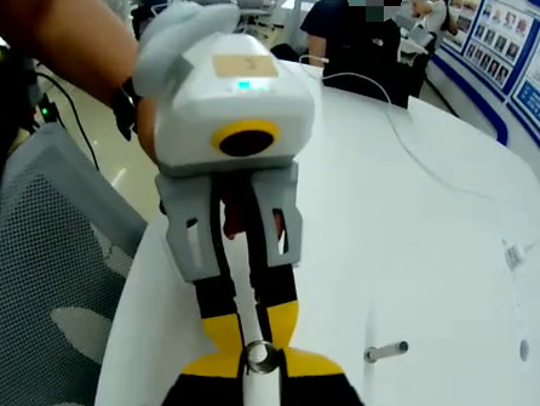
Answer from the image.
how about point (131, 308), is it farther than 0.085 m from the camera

Yes

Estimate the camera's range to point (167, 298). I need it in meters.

0.224 m

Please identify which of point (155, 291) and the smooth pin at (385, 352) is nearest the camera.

The smooth pin at (385, 352)

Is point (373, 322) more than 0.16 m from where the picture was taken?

Yes

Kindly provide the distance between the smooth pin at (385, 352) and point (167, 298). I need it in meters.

0.214 m

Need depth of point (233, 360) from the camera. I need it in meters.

0.086 m

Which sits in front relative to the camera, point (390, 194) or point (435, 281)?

Point (435, 281)

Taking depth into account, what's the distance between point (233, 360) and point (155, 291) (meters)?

0.175 m

